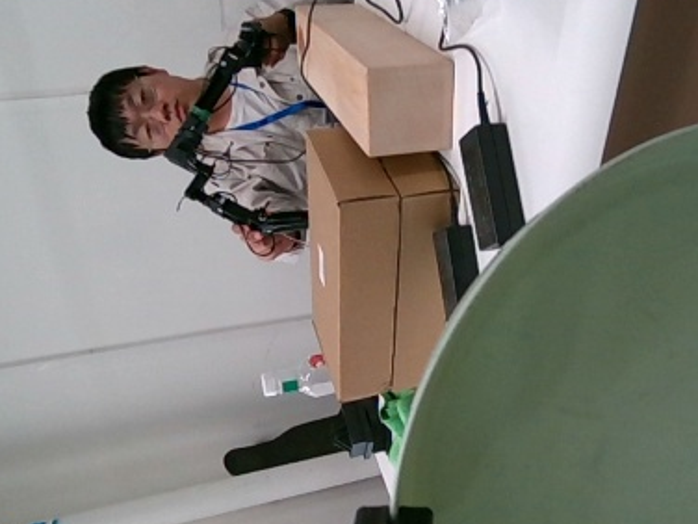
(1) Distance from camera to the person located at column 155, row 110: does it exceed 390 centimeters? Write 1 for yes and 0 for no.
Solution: 0
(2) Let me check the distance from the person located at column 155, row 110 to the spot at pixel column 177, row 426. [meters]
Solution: I'd say 1.309 meters.
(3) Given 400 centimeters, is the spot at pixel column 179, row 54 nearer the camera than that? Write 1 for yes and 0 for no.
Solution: 1
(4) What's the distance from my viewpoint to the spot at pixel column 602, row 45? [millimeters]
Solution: That's 446 millimeters.
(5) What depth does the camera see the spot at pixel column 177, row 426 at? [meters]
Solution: Around 2.528 meters.
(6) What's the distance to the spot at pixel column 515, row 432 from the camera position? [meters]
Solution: Looks like 0.167 meters.
